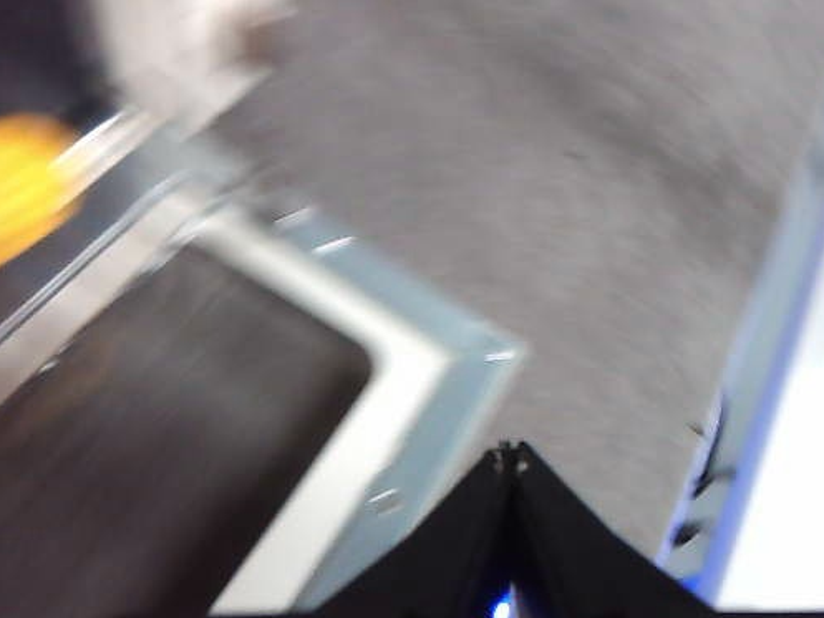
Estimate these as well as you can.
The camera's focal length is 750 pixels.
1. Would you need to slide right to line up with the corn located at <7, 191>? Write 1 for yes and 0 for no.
0
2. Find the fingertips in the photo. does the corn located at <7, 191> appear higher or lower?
The corn located at <7, 191> is higher in the photo.
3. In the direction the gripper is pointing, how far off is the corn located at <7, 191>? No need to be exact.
9 centimetres along the approach axis.
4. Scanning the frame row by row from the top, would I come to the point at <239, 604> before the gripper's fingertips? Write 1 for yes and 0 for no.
0.
